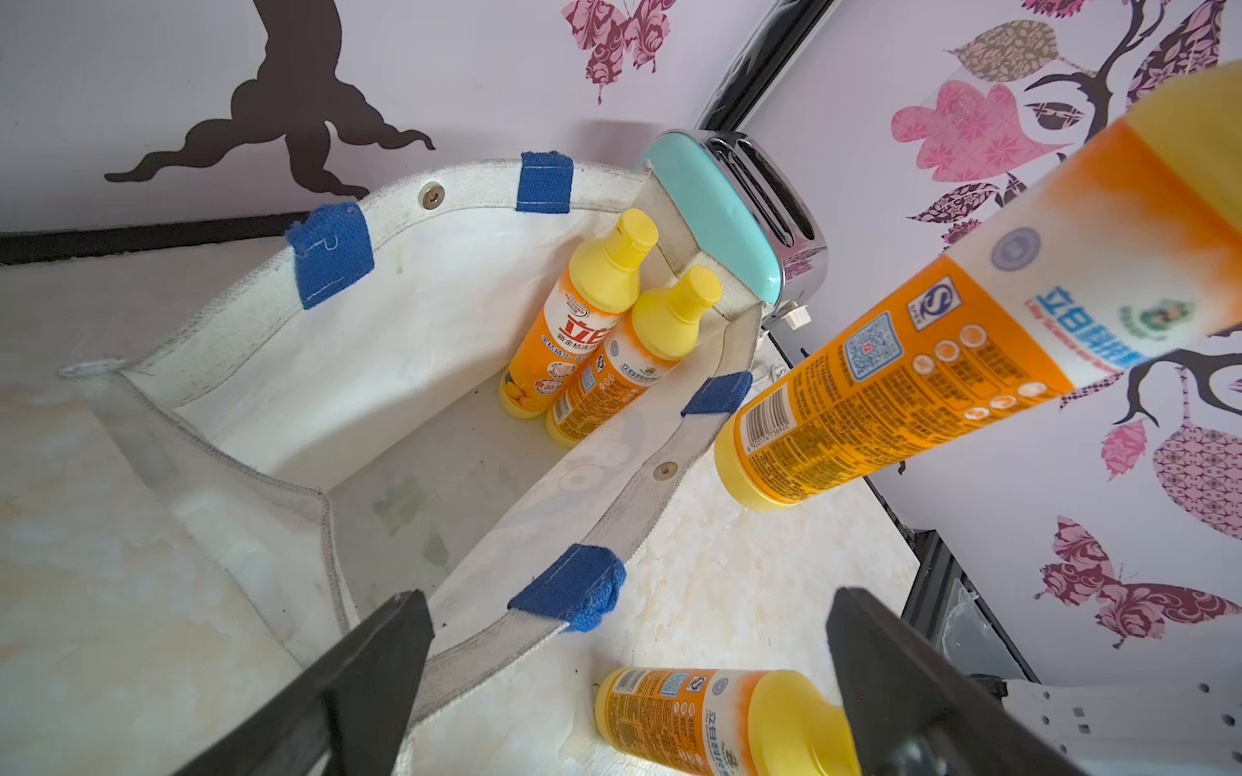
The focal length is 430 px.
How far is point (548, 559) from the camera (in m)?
0.21
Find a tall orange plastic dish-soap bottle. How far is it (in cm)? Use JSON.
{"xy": [592, 295], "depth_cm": 29.8}
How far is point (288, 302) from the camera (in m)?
0.17
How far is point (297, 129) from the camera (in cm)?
39.2
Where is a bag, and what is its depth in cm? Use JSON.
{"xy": [312, 427], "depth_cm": 26.2}
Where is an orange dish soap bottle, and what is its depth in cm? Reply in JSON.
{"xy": [653, 337], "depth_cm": 30.6}
